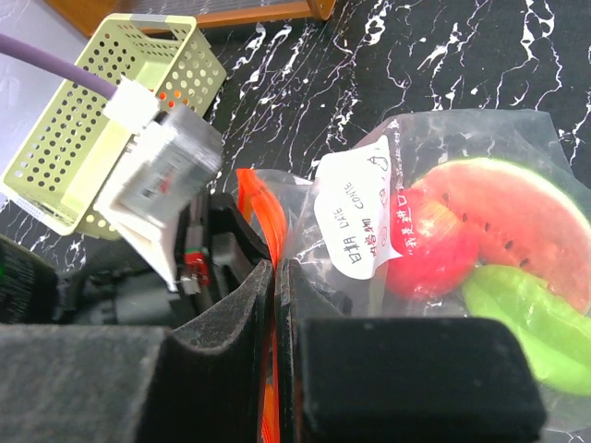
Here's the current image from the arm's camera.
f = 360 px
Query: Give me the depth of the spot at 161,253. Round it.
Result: 16 cm
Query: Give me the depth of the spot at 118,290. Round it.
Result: 19 cm
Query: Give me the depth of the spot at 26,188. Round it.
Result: 50 cm
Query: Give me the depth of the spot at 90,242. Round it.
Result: 49 cm
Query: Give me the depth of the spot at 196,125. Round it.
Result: 15 cm
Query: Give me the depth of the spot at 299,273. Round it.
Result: 13 cm
